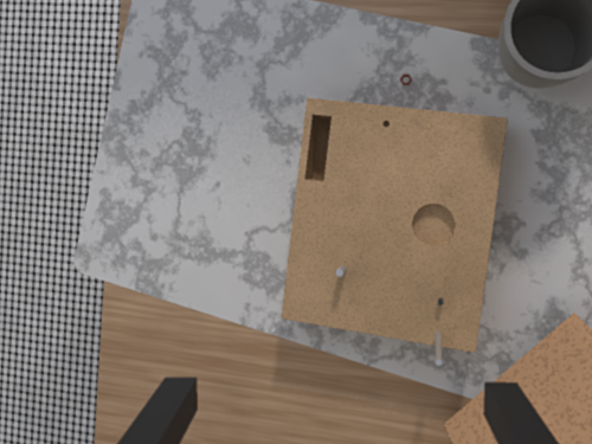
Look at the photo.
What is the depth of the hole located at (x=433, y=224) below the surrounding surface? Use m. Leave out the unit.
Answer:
0.007
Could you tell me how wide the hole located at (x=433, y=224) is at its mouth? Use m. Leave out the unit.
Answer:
0.035
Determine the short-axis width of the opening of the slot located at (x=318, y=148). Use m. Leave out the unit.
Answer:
0.017
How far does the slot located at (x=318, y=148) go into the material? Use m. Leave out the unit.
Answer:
0.032
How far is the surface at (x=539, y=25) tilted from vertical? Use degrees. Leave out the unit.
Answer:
90
